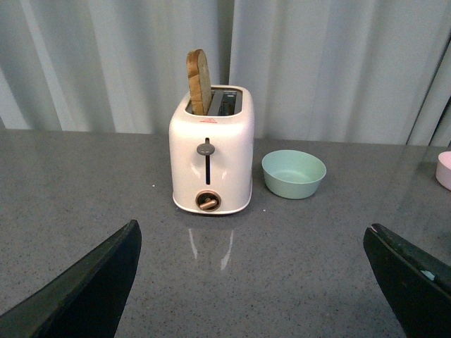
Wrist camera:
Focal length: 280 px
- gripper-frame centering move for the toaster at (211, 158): Left 27 millimeters, down 111 millimeters.
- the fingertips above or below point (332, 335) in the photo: Above.
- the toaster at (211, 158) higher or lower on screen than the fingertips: Higher.
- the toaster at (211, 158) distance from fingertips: 297 millimeters.
